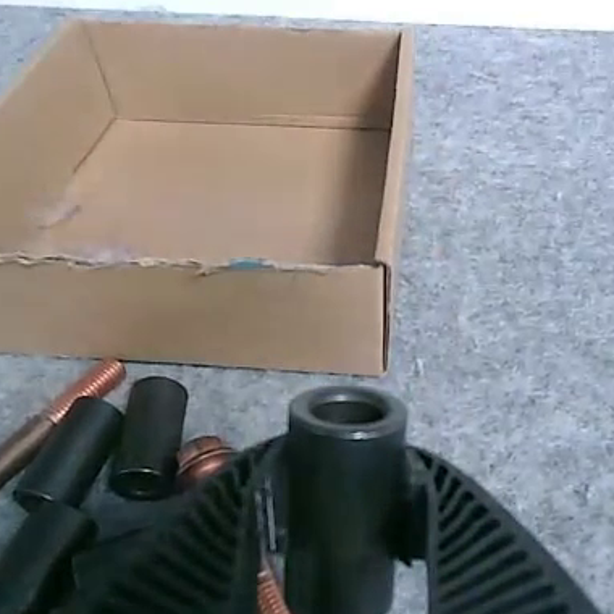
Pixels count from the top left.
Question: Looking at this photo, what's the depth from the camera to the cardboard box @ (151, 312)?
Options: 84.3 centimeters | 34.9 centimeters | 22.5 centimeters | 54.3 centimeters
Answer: 22.5 centimeters

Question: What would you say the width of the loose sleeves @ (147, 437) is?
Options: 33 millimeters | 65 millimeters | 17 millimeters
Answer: 17 millimeters

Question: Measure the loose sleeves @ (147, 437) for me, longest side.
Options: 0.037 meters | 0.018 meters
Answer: 0.037 meters

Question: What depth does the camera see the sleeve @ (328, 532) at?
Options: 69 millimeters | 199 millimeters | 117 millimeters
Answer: 117 millimeters

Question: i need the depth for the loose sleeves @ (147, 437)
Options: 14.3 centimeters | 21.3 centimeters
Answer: 21.3 centimeters

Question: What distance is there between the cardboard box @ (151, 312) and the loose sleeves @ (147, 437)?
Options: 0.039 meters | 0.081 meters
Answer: 0.039 meters

